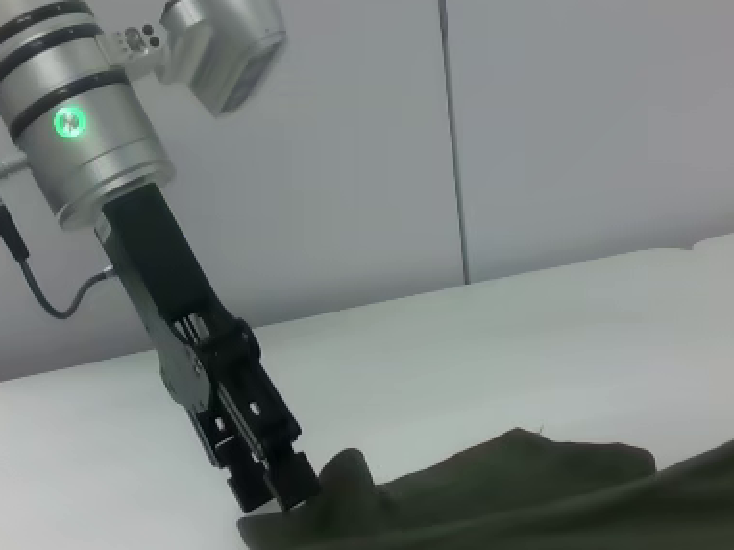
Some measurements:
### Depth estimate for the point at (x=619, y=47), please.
0.866 meters

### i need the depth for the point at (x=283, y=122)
0.821 meters

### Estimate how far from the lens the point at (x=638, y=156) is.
0.892 meters

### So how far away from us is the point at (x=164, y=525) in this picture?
0.548 meters

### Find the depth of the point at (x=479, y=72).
0.845 meters

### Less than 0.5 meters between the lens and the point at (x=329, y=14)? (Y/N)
N

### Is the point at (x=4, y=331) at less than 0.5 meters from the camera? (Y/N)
N

